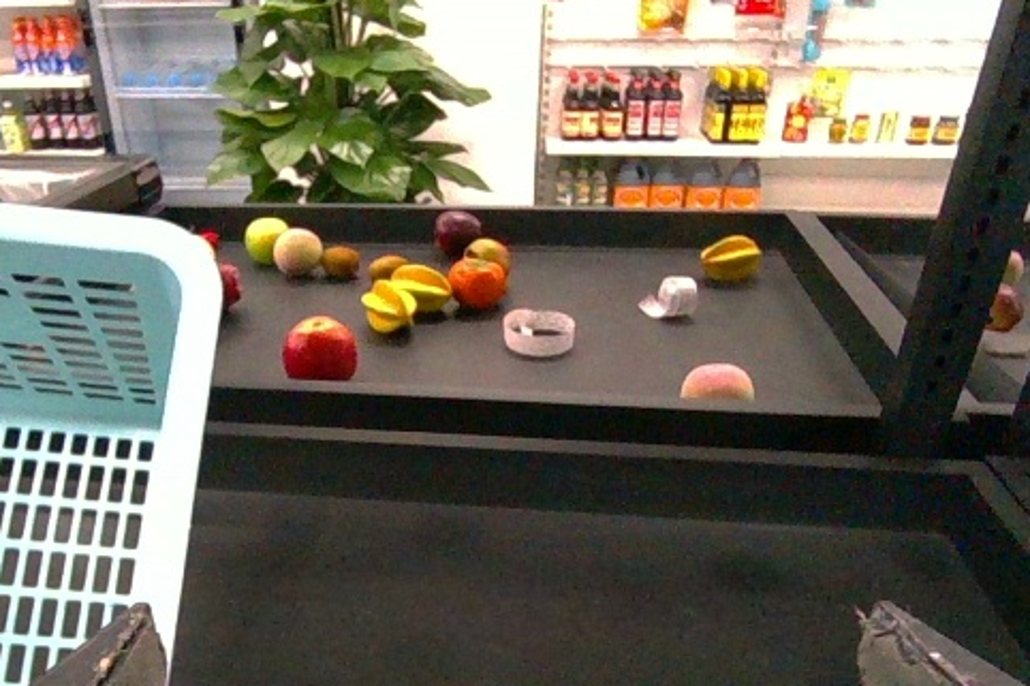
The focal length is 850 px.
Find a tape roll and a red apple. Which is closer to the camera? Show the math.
Tape roll: at (539, 332), depth ≈ 117.5 cm
Red apple: at (317, 349), depth ≈ 105.6 cm
Compare the depths: 105.6 < 117.5
Answer: red apple
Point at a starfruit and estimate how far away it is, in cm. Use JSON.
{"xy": [729, 255], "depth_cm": 133.7}
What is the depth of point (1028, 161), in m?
0.648
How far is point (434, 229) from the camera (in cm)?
151.6
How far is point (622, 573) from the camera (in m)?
0.752
